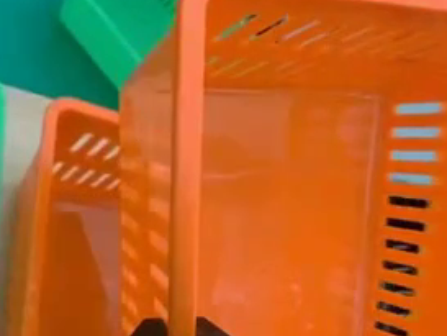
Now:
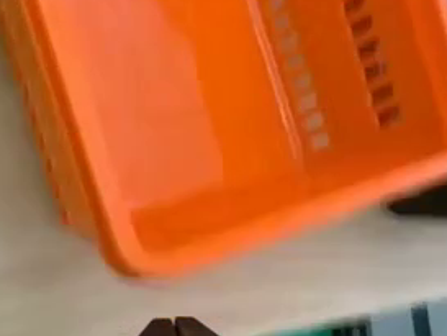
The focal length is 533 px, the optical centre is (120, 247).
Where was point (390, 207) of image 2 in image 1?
out of view
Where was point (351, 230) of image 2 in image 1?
out of view
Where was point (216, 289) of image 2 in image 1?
out of view
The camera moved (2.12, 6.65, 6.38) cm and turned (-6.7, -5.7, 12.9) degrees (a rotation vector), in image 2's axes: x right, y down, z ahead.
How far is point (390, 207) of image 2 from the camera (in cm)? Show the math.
Same point in image 1: out of view, so can't triangulate
Estimated depth ~ 20.8 cm
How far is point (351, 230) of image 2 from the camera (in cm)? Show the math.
Same point in image 1: out of view, so can't triangulate
Estimated depth ~ 20.3 cm
